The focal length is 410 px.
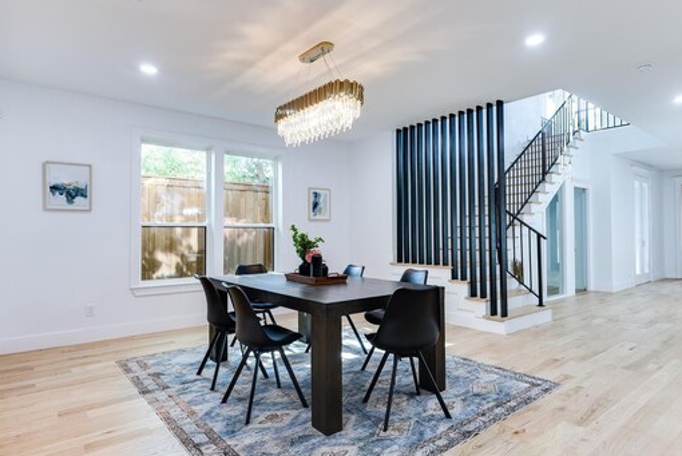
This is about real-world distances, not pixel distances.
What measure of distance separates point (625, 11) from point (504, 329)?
10.5 feet

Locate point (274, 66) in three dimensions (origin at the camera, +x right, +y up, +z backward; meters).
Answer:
(-0.59, 1.47, -3.84)

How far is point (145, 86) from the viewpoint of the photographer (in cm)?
439

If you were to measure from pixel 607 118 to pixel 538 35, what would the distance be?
20.8 ft

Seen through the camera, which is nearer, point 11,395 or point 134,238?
point 11,395

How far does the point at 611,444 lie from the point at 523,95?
365 cm

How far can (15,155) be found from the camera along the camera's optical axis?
4.29 meters

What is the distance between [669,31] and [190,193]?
5.19 meters

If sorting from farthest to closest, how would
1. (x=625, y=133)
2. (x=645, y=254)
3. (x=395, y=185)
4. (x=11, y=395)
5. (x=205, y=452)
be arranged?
(x=645, y=254) > (x=625, y=133) > (x=395, y=185) > (x=11, y=395) > (x=205, y=452)

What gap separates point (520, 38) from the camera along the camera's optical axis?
10.7 feet

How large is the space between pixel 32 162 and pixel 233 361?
2.94 m

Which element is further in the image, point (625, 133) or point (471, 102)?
point (625, 133)

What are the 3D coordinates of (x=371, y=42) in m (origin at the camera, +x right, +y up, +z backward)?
(0.24, 1.46, -3.30)

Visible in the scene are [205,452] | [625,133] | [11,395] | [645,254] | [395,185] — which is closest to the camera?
[205,452]

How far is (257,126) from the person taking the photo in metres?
5.91

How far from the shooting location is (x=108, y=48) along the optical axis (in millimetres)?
3542

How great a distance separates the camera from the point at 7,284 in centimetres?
420

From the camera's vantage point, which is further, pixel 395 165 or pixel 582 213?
pixel 582 213

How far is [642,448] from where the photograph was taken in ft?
6.83

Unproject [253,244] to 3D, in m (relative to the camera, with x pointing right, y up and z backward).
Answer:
(-1.24, -0.24, -5.96)

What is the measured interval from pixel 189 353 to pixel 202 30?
9.40ft

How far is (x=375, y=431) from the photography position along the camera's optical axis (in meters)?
2.37

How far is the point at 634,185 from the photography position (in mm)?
8642
